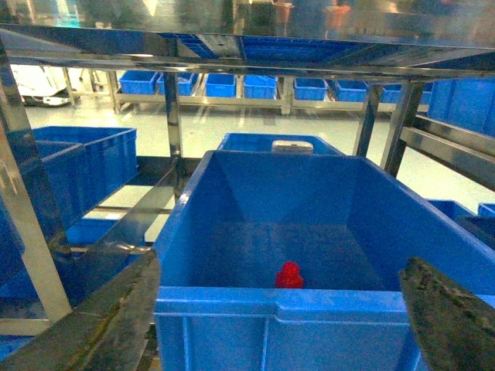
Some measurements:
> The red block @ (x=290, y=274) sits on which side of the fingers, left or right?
Should be right.
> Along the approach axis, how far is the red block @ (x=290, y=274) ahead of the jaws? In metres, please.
It's 0.268 metres.
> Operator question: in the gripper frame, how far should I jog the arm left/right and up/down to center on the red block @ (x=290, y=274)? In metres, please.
It's 0.045 metres right and 0.275 metres down.
